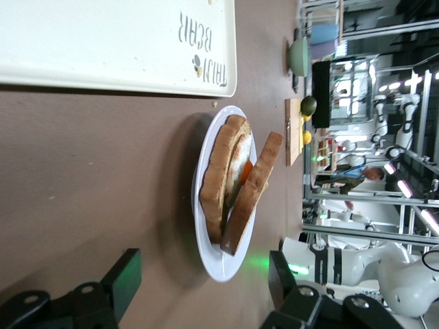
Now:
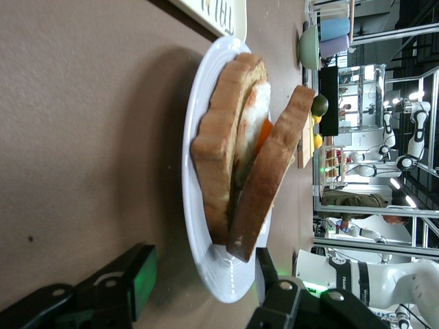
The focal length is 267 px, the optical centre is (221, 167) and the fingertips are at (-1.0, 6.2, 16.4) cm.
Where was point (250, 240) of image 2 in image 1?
[234, 244]
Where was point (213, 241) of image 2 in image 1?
[211, 242]
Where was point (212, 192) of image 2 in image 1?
[211, 217]
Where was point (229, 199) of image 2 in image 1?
[221, 219]
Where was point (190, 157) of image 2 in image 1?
[198, 200]
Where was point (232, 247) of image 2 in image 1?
[223, 246]
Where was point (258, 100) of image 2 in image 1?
[241, 153]
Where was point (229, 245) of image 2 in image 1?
[221, 245]
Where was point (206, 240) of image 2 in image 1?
[207, 244]
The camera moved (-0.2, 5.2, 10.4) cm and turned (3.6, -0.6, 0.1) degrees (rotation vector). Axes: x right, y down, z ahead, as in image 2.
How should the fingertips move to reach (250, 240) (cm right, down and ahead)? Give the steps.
Match in image 1: (234, 244)
Lens distortion: small
Corrected for the turn = (234, 244) rotated by (-3.6, 0.6, -0.1) degrees = (237, 263)
Shift in y = 263 − 240 = 23 px
Pixels from centre = 263 − 167 = 96 px
Depth = (focal length × move down − pixels from centre × move ahead) / shift = (267 × 5.2 − 96 × 10.4) / 23 = (1388.4 − 998.4) / 23 = 390 / 23 = 17.0 cm
Right of the camera = (x − centre x) × depth / focal length = (250 − 221) × 17.0 / 267 = 1.8 cm
Down from the camera = (y − centre y) × depth / focal length = (240 − 167) × 17.0 / 267 = 4.6 cm
Offset = (right, down, depth) − fingertips = (1.8, 4.6, 17.0) − (-1.0, 6.2, 16.4) = (2.8, -1.6, 0.6) cm
Between the fingers? maybe
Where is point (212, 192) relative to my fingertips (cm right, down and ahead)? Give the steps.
Match in image 1: (211, 217)
Lens distortion: small
Corrected for the turn = (211, 217) rotated by (-3.6, 0.6, -0.1) degrees = (214, 235)
Shift in y = 235 − 192 = 43 px
Pixels from centre = 235 − 167 = 68 px
Depth = (focal length × move down − pixels from centre × move ahead) / shift = (267 × 5.2 − 68 × 10.4) / 43 = (1388.4 − 707.2) / 43 = 681.2 / 43 = 15.8 cm
Right of the camera = (x − centre x) × depth / focal length = (212 − 221) × 15.8 / 267 = -0.5 cm
Down from the camera = (y − centre y) × depth / focal length = (192 − 167) × 15.8 / 267 = 1.5 cm
Offset = (right, down, depth) − fingertips = (-0.5, 1.5, 15.8) − (-1.0, 6.2, 16.4) = (0.5, -4.7, -0.6) cm
Between the fingers? no
